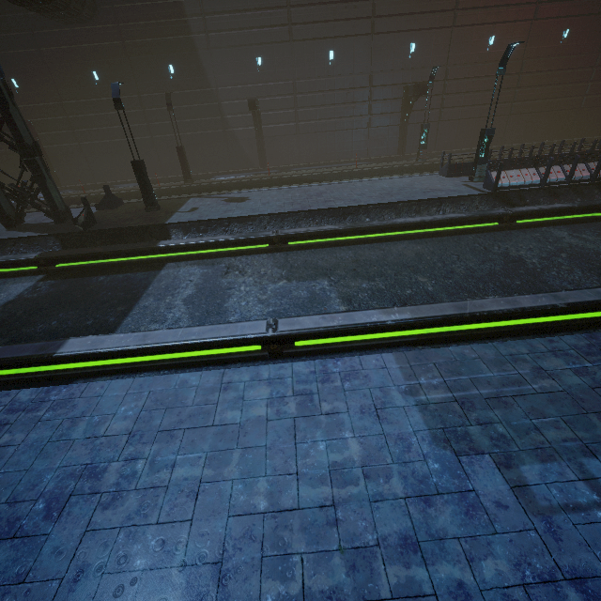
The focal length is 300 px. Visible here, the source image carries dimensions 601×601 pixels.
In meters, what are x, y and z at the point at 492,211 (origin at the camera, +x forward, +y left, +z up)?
(12.93, -8.26, 3.82)

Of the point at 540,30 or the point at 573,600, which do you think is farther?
the point at 540,30

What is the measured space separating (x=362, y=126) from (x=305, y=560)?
28.5 metres

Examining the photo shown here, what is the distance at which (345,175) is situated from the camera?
67.3 ft

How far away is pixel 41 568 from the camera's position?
323 centimetres

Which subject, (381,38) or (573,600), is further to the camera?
(381,38)

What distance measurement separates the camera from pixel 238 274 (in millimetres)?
11328

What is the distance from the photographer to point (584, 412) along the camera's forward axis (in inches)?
169

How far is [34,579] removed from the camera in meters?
3.15

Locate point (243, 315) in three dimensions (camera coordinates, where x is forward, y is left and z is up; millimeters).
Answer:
(9000, 1702, -436)

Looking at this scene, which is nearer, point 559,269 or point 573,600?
point 573,600

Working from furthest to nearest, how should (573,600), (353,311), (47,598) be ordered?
(353,311), (47,598), (573,600)

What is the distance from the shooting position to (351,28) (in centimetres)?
2184

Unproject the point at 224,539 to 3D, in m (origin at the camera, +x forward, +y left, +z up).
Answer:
(3.33, 0.84, -2.65)

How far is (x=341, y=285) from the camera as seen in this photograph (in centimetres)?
1002

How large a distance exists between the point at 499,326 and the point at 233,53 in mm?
26152

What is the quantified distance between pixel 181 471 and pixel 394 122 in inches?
1136

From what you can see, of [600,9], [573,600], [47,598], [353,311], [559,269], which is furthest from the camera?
[600,9]

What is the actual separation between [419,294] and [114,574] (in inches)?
347

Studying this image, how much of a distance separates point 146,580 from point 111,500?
1123mm

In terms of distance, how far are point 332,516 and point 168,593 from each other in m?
1.79

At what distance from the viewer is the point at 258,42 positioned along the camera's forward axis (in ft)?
72.0

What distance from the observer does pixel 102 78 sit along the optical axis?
893 inches
